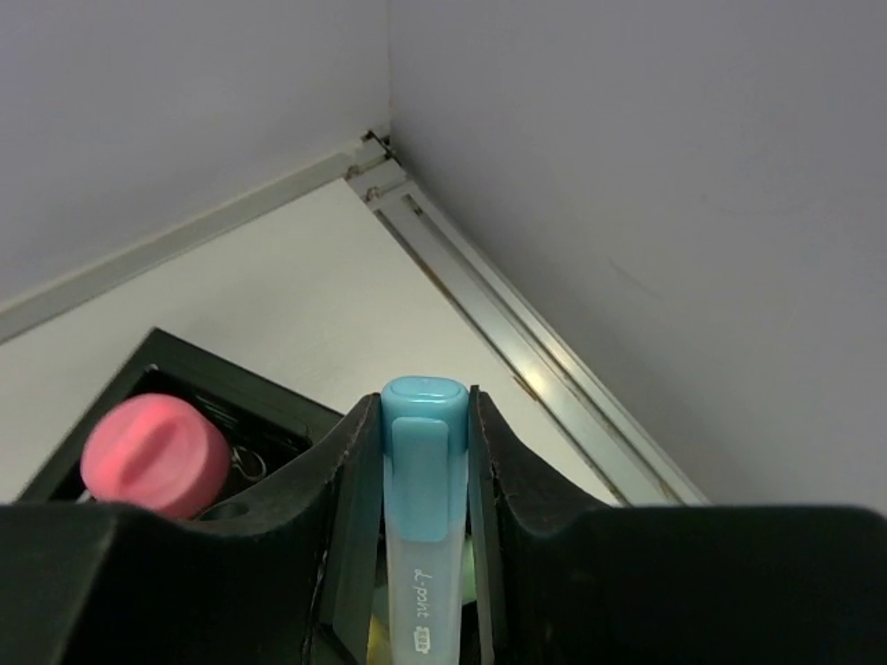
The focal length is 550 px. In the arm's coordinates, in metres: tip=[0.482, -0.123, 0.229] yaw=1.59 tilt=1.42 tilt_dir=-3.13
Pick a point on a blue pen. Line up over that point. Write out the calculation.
Blue pen: pixel (423, 408)
Spot straight below the gripper: (427, 407)
Gap right in the image: about 0.000 m
Gap up in the image: about -0.006 m
Image right, in the arm's axes = (cos(yaw), sin(yaw)) = (cos(1.59), sin(1.59)) = (-0.019, 1.000)
Image up, in the arm's axes = (-sin(yaw), cos(yaw)) = (-1.000, -0.019)
Move = gap right * image right + gap up * image up = 0.000 * (-0.019, 1.000) + (-0.006) * (-1.000, -0.019) = (0.006, 0.000) m
New position = tip + move = (0.482, -0.123) + (0.006, 0.000) = (0.488, -0.123) m
Distance to move = sqrt(0.006^2 + 0.000^2) = 0.006 m
Lined up before moving (within 0.02 m)? 0.006 < 0.02, so yes
